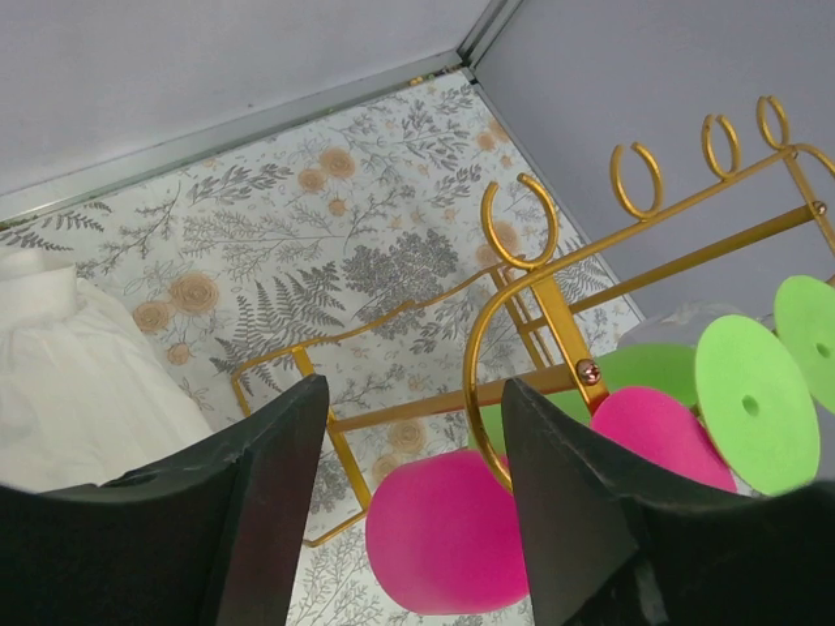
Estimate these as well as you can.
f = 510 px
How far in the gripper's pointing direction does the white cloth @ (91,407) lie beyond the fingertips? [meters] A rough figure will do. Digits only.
0.10
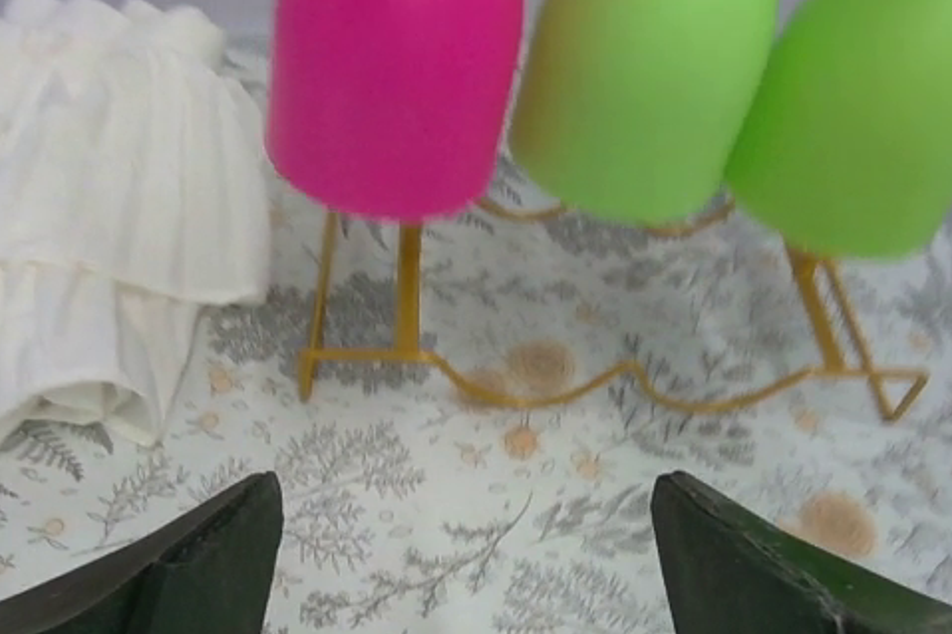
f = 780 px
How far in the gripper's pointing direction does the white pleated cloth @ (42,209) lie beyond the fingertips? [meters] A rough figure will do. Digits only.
0.25
